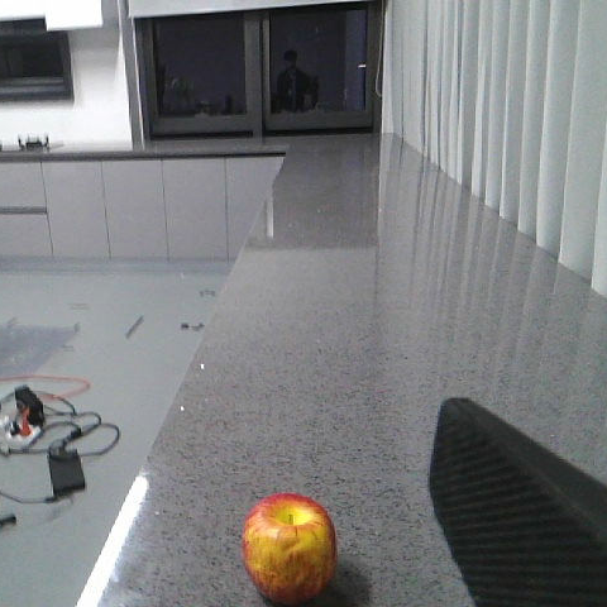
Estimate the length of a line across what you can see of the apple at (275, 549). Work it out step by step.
Real size ≈ 6.9 cm
Edges: (243, 549), (335, 549)
Apparent size = 335 − 243 = 92 px
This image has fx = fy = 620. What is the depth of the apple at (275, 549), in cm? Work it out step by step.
Distance = focal length × real size ÷ apparent size = 620 × 6.9 ÷ 92 = 46.5 cm
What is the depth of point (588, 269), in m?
1.205
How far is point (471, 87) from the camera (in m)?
2.059
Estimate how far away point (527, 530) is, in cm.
9.0
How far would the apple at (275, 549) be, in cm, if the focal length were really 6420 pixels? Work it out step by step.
Distance = focal length × real size ÷ apparent size = 6420 × 6.9 ÷ 92 = 481.5 cm
